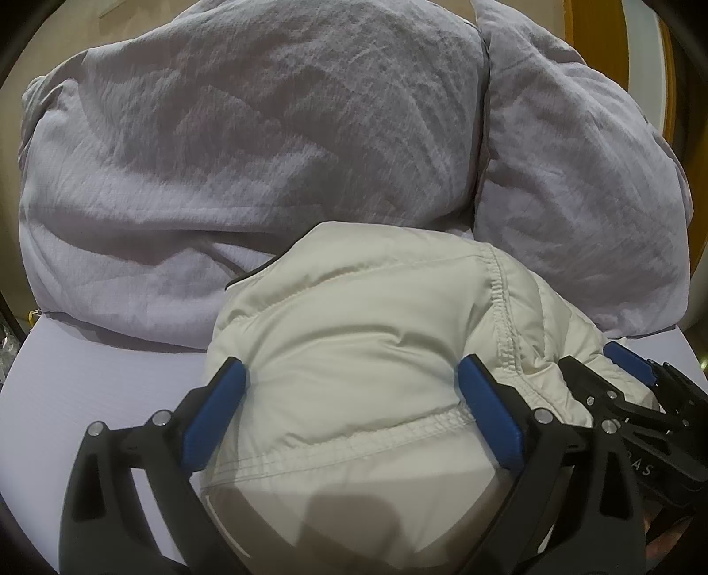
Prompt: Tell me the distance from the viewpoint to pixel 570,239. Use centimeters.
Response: 18.9 cm

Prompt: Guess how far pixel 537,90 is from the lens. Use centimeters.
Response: 14.6 cm

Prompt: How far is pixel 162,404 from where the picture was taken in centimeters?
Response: 16.5 cm

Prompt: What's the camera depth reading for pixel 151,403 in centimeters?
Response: 16.2 cm

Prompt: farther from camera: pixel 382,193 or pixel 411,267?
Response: pixel 382,193

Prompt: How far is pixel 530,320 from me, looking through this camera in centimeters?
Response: 12.1 cm

